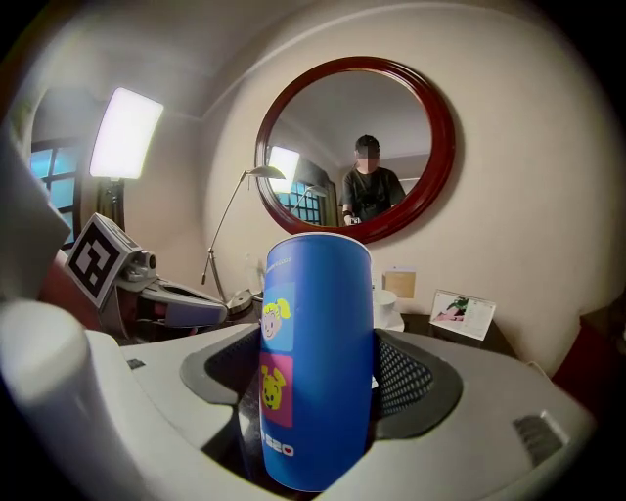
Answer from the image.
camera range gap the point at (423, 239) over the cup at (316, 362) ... 317 millimetres
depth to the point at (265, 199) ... 625 millimetres
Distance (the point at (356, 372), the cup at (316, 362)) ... 27 millimetres
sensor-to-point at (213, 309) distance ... 147 millimetres
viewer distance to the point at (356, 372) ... 73 millimetres
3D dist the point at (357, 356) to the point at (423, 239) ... 447 millimetres
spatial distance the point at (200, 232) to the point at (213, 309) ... 1201 millimetres
